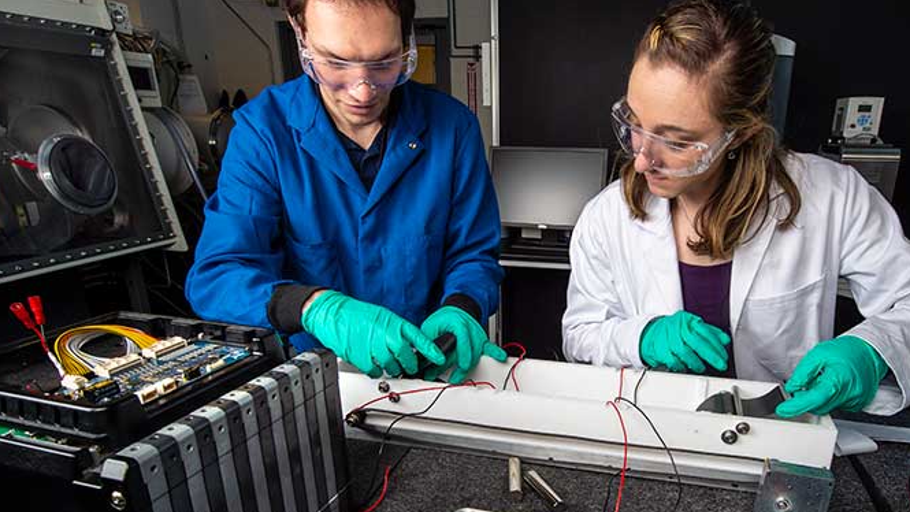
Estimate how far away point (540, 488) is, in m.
0.753
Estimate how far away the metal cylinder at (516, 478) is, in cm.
76.4
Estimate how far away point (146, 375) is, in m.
0.622
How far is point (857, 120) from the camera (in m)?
2.270
